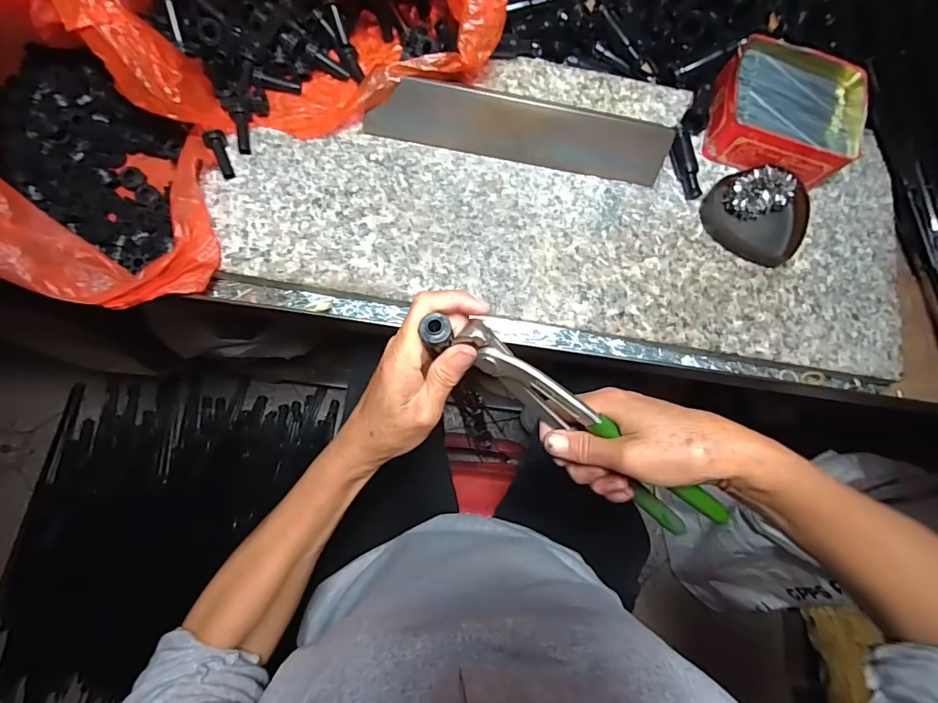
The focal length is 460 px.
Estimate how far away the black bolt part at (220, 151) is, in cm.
38.7
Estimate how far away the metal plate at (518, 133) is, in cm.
41.2
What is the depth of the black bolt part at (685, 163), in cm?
43.0
